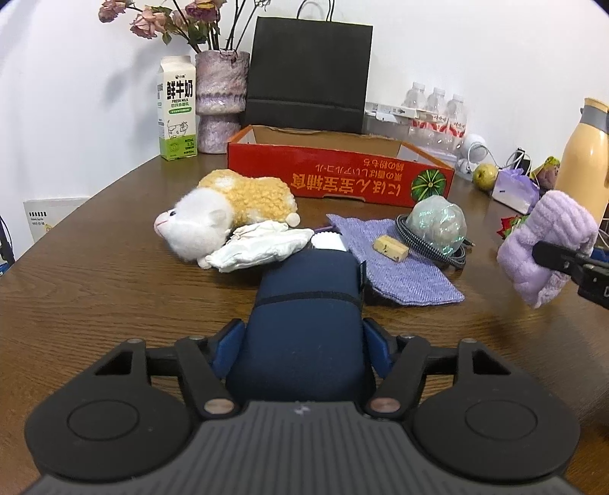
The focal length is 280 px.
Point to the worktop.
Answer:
[95, 289]

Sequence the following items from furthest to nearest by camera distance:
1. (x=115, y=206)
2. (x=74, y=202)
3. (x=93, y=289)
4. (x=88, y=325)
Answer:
(x=74, y=202) → (x=115, y=206) → (x=93, y=289) → (x=88, y=325)

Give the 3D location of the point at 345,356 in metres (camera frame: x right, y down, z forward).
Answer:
(0.019, 0.045, 0.117)

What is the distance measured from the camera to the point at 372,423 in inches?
2.07

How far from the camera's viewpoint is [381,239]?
268mm

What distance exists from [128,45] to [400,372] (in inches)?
35.47

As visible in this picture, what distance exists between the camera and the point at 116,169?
0.694 metres

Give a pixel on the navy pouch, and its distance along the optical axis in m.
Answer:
(308, 316), 0.135 m

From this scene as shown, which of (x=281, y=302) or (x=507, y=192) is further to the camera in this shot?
(x=507, y=192)

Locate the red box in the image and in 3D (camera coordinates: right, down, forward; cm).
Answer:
(339,175), at (4.8, -10.3, 36.5)

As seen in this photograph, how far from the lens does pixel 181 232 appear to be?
207 mm

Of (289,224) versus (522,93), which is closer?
(289,224)

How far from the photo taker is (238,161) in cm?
34.8

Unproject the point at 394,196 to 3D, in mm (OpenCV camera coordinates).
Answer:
(129, -81, 384)

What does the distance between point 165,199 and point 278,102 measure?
1.110 feet

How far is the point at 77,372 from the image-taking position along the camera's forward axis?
12.2 centimetres

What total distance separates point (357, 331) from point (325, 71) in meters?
0.561

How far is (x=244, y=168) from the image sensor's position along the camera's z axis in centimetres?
35.4

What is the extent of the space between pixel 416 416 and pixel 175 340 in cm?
15.4

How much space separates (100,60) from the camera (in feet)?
1.685
